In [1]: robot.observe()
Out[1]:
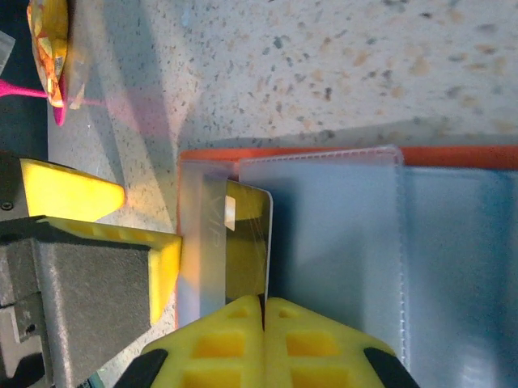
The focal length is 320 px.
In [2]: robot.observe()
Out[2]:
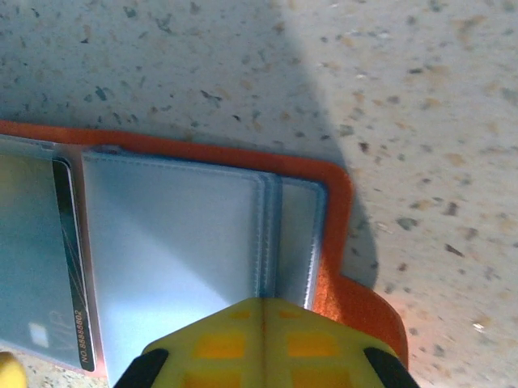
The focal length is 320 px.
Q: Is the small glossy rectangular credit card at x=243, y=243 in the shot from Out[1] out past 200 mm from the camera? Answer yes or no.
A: No
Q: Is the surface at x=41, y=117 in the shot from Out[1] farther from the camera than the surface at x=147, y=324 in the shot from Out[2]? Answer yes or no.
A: Yes
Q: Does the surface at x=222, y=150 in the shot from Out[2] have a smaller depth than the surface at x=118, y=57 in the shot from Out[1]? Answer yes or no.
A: Yes
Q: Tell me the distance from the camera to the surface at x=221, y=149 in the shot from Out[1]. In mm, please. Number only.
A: 131
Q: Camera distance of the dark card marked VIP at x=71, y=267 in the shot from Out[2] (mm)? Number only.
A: 109
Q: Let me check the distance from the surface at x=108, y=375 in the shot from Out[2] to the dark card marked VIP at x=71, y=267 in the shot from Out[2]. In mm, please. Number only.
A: 46
